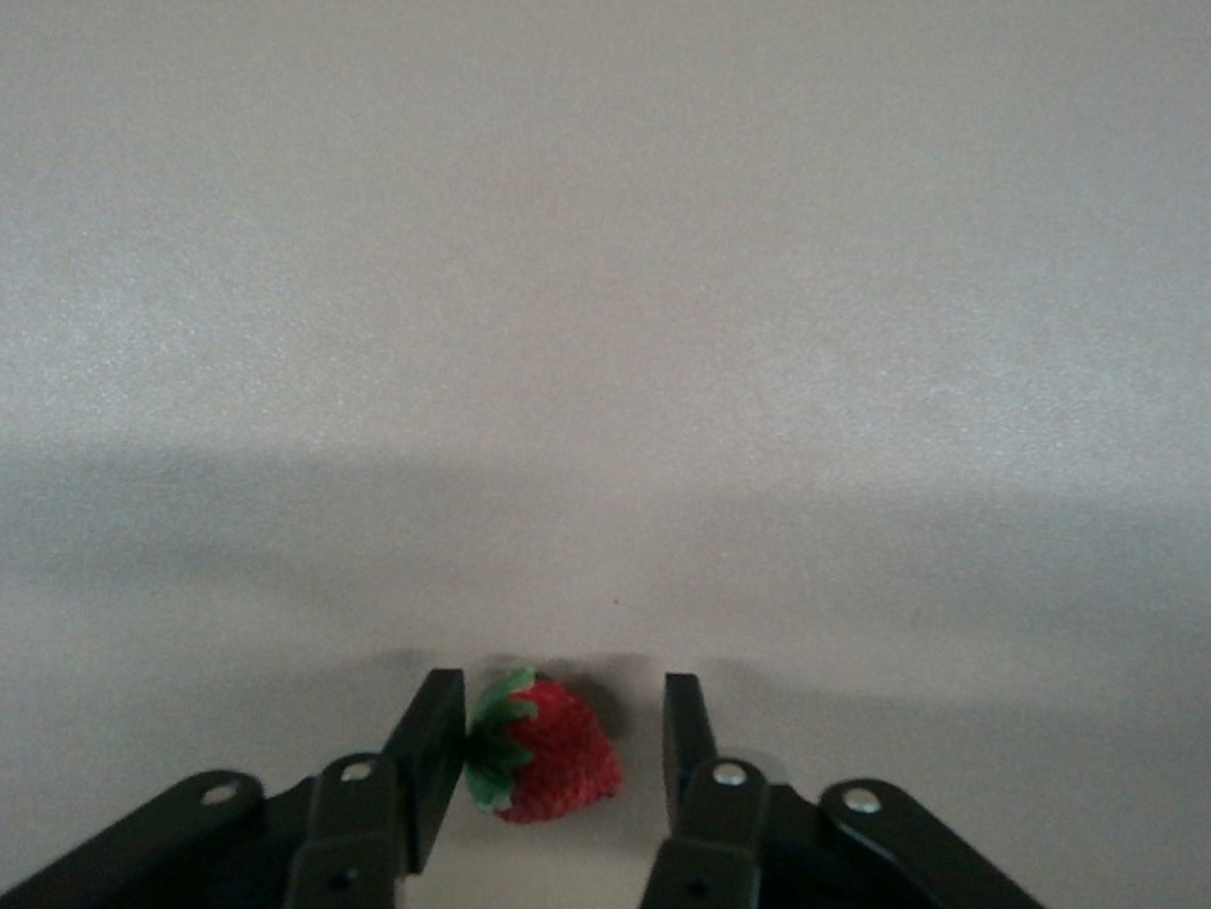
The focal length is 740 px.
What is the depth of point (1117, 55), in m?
0.174
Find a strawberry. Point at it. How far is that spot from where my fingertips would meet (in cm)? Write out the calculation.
Where the fingertips would meet: at (565, 740), depth ≈ 16.4 cm
Strawberry: at (540, 752), depth ≈ 15.3 cm
Ahead = object depth - fingertip depth = 15.3 - 16.4 = -1.1 cm
Right of the fingertips ≈ -0.5 cm
Down from the fingertips ≈ -0.2 cm
Distance = √(ahead² + right² + down²) = √((-1.1)² + (-0.5)² + (-0.2)²) = 1.2 cm
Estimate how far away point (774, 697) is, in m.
0.173
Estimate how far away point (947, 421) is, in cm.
17.4
